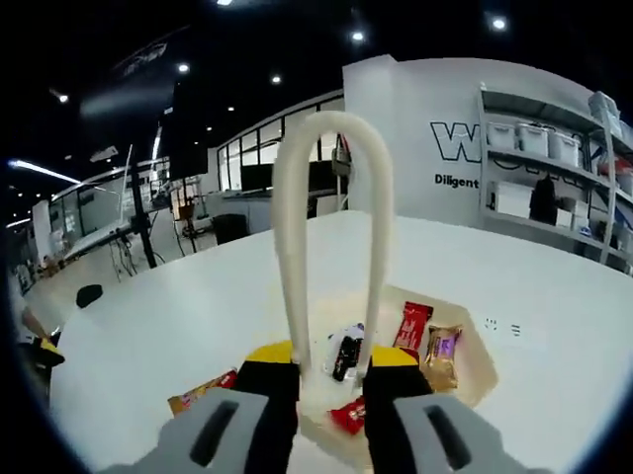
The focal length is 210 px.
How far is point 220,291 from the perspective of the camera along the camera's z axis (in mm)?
321

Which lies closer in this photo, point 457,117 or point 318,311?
point 318,311

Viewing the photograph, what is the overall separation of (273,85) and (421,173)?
10.186ft

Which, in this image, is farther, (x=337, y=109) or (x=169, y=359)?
(x=337, y=109)

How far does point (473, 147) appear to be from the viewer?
5.270 ft

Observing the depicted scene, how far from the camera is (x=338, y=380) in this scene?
0.499ft

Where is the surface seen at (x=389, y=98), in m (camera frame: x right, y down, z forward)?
(0.722, -1.760, 1.877)

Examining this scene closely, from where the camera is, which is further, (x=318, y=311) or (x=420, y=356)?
(x=318, y=311)

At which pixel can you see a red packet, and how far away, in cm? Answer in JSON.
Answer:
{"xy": [412, 327], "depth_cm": 19.9}

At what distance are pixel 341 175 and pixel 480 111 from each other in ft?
5.55

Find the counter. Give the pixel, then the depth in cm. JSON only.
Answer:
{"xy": [178, 316], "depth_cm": 24.7}

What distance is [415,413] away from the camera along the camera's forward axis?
47 millimetres

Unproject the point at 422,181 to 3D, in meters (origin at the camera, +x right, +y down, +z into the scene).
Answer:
(1.084, -0.770, 2.095)

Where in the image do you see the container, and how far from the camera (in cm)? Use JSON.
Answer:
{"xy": [479, 367], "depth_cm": 12.6}

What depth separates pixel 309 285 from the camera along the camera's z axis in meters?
0.34

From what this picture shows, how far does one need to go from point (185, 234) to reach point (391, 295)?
184.95 inches

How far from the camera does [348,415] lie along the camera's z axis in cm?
11.4

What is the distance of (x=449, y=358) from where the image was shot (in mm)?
145

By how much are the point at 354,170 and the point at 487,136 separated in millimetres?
1586

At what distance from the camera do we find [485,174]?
1234 mm
